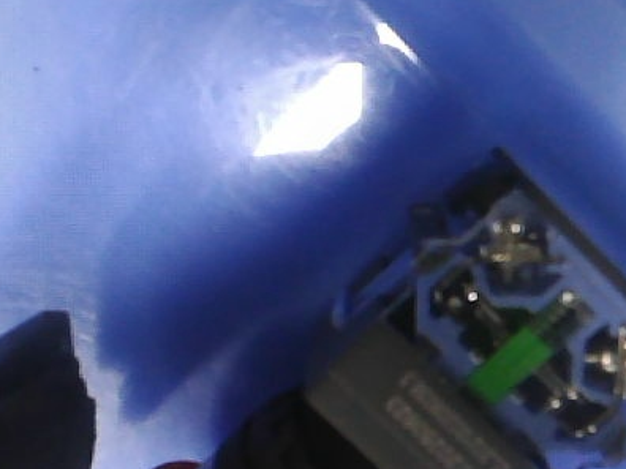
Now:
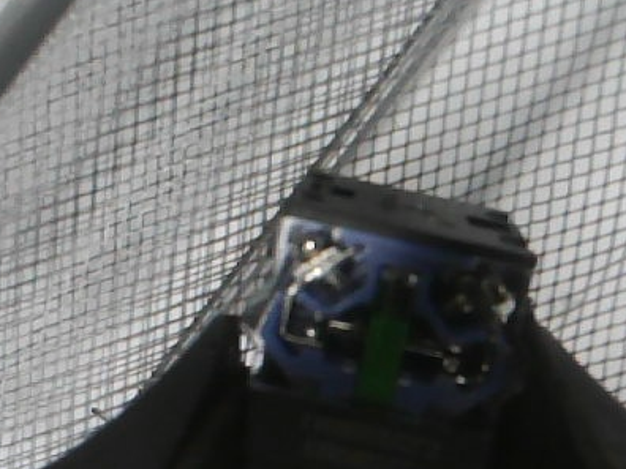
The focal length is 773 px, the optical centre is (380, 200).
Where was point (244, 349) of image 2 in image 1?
on the gripper
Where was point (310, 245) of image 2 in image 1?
moved
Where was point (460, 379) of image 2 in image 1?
moved
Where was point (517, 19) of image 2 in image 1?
out of view
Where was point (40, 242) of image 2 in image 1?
out of view
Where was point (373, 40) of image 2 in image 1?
out of view
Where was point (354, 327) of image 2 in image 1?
moved
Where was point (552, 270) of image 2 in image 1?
out of view
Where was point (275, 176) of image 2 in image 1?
out of view
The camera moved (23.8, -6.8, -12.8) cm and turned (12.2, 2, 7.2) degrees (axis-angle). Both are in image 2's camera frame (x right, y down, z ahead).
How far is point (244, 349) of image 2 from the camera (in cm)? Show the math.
In image 1: it moves with the camera, so can't triangulate
Estimated depth ≈ 11.9 cm
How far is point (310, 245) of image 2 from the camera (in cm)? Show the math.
In image 1: it moved, so can't triangulate
Estimated depth ≈ 10.8 cm
